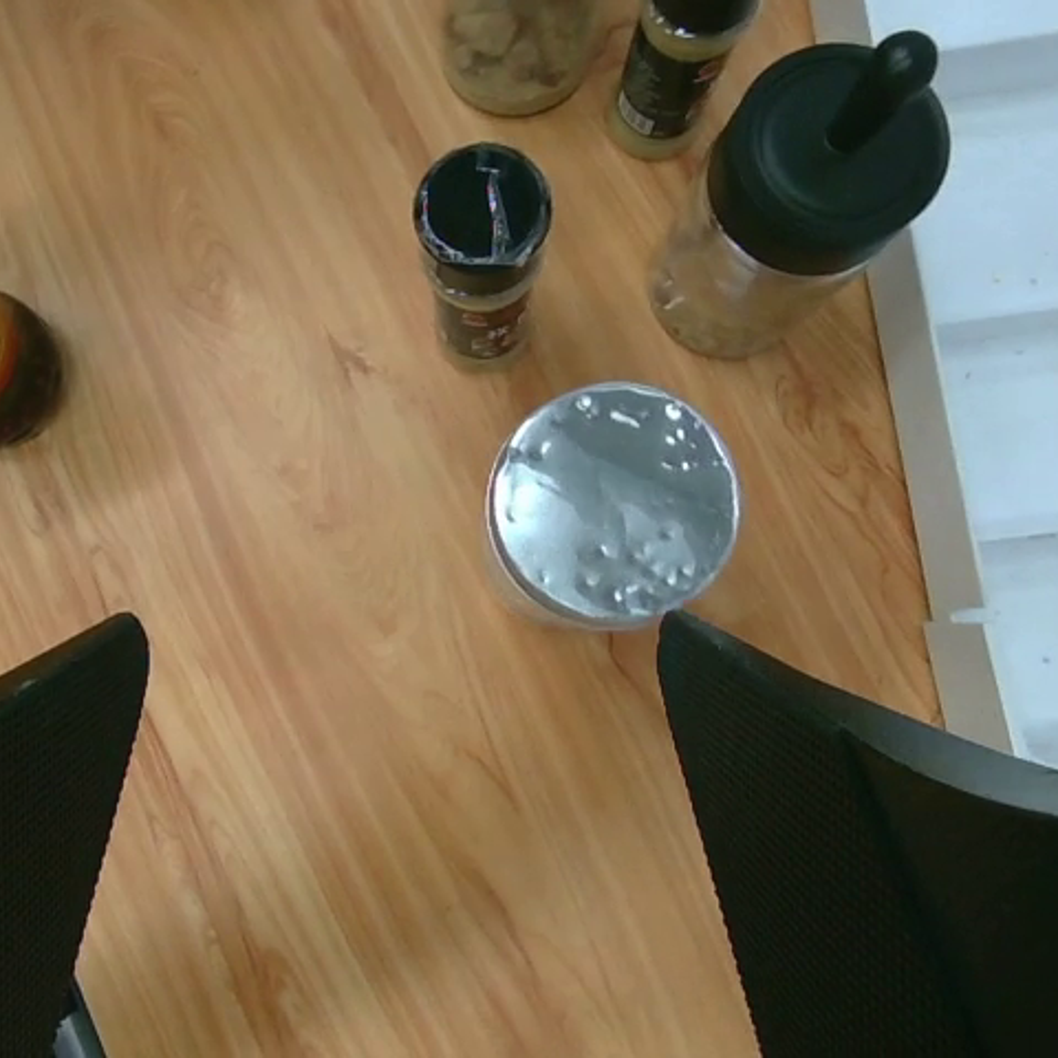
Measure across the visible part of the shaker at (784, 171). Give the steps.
Actual size ≈ 5.9 cm
Edges: (731, 118), (872, 258)
Apparent size = √((872 − 731)² + (258 − 118)²) = 199 px
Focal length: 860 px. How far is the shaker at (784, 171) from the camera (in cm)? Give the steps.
Distance = focal length × actual size ÷ apparent size = 860 × 5.9 ÷ 199 = 25.5 cm
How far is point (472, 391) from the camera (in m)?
0.352
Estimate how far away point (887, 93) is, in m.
0.212
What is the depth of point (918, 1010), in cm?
7.7
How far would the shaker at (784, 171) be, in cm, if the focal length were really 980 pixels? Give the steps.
Distance = focal length × actual size ÷ apparent size = 980 × 5.9 ÷ 199 = 29.1 cm
